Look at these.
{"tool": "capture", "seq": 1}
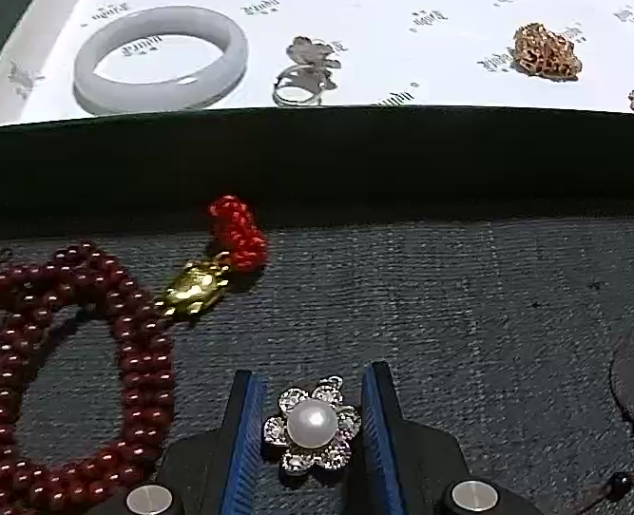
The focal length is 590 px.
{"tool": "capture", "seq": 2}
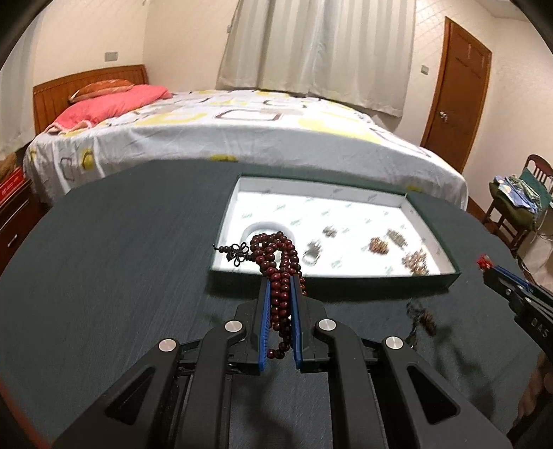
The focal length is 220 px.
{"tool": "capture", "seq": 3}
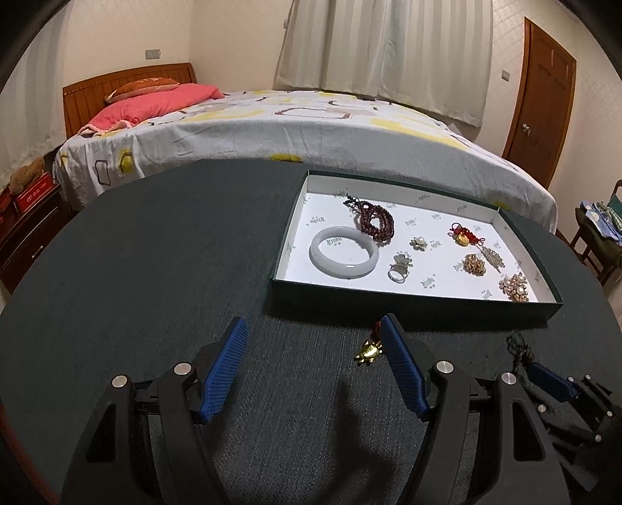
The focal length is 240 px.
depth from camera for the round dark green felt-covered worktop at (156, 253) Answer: approximately 22.7 cm
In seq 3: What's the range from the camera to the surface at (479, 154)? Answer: approximately 45.5 cm
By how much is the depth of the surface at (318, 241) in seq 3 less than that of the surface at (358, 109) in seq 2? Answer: 140.0 cm
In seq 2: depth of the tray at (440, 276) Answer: approximately 21.1 cm
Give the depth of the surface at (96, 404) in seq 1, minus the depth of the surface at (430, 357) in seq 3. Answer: 5.0 cm
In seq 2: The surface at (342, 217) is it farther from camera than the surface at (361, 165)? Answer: no
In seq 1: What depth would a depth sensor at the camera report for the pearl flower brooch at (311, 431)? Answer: approximately 12.1 cm
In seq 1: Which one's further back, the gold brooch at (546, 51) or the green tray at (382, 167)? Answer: the gold brooch
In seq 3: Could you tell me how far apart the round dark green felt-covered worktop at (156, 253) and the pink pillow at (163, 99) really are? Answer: approximately 116.3 cm
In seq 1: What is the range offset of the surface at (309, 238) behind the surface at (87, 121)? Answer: approximately 2.6 cm
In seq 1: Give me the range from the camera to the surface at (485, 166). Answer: approximately 16.3 cm
